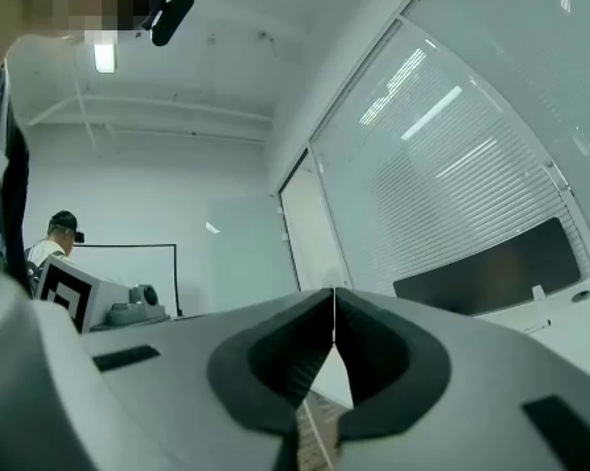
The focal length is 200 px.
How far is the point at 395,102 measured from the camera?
0.849 meters

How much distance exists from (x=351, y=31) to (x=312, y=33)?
2.682ft

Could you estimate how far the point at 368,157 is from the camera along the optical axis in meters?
1.094

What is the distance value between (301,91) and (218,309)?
2.380m

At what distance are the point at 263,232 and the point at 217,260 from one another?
0.580 meters

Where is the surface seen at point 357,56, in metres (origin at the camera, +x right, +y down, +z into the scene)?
(0.401, -1.279, 1.015)

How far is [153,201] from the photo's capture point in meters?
2.127

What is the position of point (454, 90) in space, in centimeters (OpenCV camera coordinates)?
(68.7, -61.7, 54.0)

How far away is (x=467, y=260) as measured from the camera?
2.010ft

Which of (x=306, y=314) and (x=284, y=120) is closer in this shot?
(x=306, y=314)

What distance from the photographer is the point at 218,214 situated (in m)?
2.275

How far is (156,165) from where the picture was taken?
2.252 meters

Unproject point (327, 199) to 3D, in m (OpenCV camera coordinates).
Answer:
(0.254, -0.276, 1.524)

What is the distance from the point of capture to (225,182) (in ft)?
7.908

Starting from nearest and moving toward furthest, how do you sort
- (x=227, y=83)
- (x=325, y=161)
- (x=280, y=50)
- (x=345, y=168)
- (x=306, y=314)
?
(x=306, y=314), (x=345, y=168), (x=325, y=161), (x=280, y=50), (x=227, y=83)

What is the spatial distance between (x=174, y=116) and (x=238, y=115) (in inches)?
34.69

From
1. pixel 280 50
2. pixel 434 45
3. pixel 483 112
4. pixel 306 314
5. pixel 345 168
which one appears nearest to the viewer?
pixel 306 314

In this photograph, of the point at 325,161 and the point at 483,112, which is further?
the point at 325,161

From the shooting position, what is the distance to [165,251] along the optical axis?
173.8 centimetres

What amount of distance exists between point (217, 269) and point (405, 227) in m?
1.851

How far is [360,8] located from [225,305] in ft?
9.668

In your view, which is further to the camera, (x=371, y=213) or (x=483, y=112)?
(x=371, y=213)

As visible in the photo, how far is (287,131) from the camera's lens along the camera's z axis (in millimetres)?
2069
